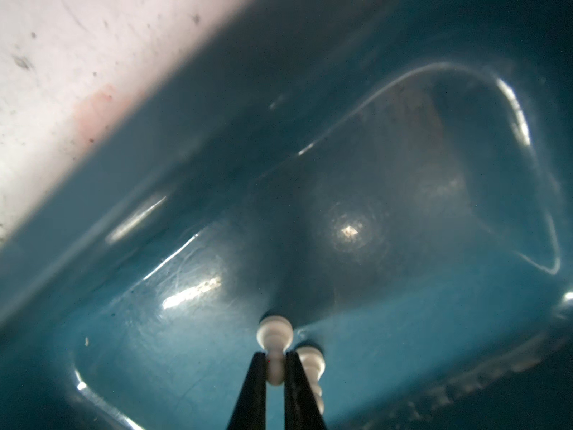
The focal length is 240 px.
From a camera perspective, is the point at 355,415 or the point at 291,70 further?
the point at 355,415

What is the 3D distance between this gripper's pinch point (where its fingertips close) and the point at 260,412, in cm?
2.9

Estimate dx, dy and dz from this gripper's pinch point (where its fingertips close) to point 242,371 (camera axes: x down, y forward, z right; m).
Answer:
(0.015, 0.020, -0.016)

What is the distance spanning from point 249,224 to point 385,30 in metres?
0.07

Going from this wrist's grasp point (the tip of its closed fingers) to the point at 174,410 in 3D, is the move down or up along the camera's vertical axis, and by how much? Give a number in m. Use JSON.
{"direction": "down", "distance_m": 0.041}

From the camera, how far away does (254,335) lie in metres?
0.10

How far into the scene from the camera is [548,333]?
0.360 feet

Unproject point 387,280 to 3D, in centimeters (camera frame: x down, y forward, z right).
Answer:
(2.5, 10.0, 4.1)

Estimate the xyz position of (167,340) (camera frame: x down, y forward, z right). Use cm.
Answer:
(5.3, 10.3, -5.4)

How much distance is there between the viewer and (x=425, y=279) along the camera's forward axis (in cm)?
10.1

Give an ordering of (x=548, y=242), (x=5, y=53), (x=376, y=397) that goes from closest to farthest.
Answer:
(x=5, y=53) < (x=548, y=242) < (x=376, y=397)

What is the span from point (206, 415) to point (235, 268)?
0.09m

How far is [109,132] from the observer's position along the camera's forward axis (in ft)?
0.26

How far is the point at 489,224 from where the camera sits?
3.73 inches

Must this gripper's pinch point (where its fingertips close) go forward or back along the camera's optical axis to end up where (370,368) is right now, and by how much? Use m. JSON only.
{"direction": "forward", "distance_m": 0.024}

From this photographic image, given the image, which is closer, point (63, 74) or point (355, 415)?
point (63, 74)

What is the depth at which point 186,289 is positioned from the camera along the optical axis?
9.6 cm

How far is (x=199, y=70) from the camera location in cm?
7.7

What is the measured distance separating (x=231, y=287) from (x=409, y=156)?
0.08 m

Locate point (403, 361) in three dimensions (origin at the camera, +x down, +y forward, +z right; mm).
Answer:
(66, 115, 56)

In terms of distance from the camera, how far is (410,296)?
0.10m

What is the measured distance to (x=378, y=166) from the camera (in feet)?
0.28

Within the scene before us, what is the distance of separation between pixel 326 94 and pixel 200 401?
0.14 meters

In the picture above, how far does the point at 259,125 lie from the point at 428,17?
5.7cm

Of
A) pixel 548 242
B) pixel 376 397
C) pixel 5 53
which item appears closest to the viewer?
pixel 5 53

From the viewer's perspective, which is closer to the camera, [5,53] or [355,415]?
[5,53]

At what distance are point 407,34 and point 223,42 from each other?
0.181ft
